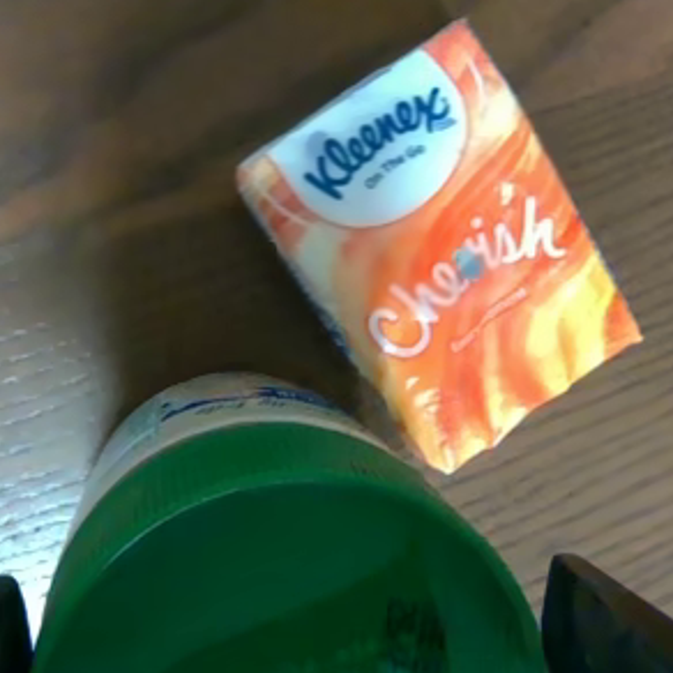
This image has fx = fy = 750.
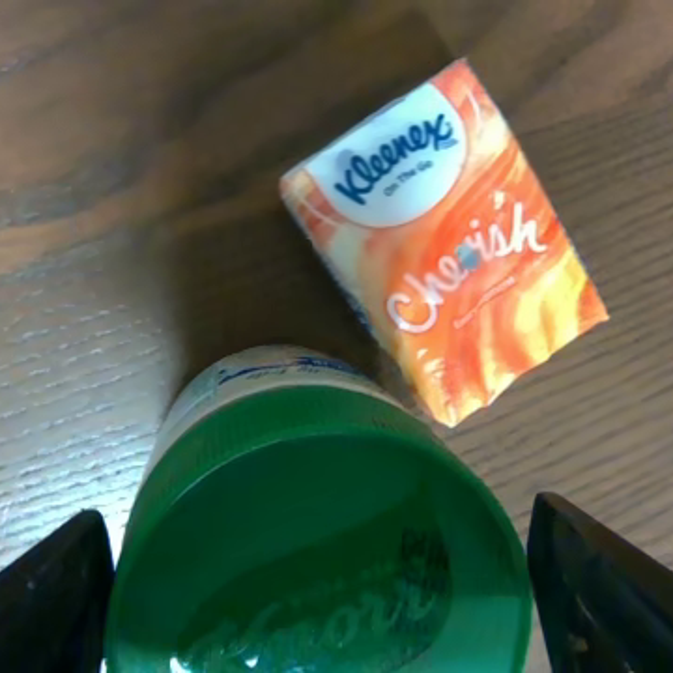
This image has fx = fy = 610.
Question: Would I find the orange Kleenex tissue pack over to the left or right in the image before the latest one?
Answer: right

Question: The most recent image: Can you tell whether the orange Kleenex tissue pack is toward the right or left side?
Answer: right

